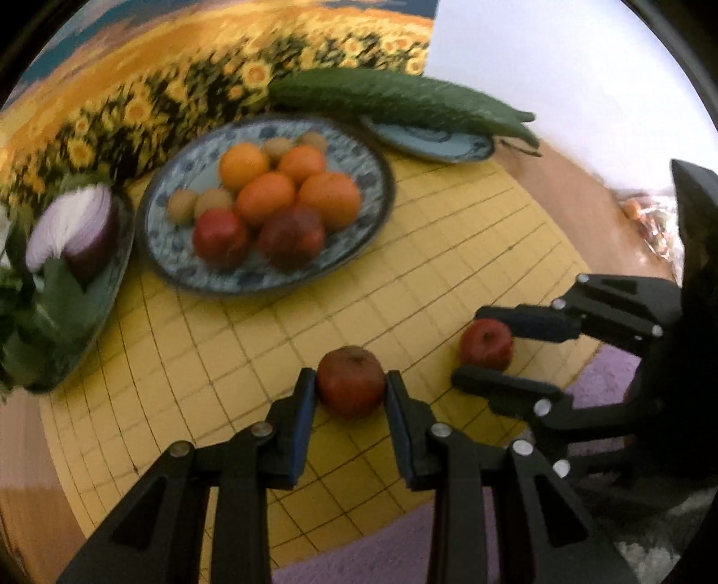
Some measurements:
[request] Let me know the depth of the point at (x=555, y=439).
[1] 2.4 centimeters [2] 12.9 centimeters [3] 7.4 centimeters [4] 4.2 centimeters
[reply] 3
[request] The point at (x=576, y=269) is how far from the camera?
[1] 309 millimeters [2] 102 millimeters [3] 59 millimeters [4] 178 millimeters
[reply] 4
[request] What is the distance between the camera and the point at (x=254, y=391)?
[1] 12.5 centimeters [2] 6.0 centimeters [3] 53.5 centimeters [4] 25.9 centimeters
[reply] 1
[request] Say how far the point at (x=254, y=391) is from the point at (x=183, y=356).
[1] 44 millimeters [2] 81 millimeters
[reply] 1
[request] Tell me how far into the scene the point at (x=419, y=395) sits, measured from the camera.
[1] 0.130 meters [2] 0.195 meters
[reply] 1
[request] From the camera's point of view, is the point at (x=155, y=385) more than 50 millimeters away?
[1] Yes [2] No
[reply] 1
